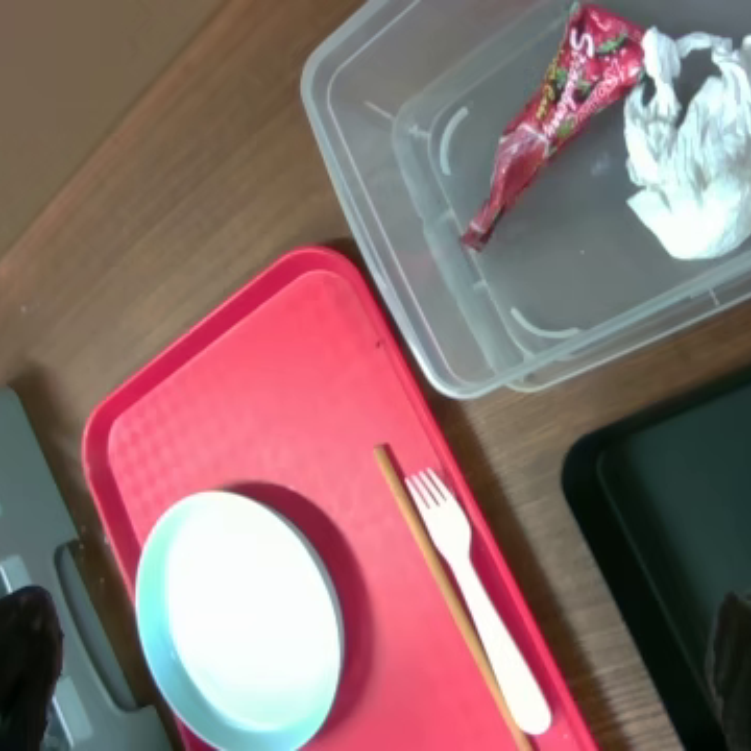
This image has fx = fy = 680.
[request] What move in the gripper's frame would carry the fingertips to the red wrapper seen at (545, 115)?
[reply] right 8.3 centimeters, up 4.7 centimeters and forward 30.9 centimeters
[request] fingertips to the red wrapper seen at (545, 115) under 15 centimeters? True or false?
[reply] false
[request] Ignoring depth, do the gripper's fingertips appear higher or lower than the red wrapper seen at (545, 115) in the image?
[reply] lower
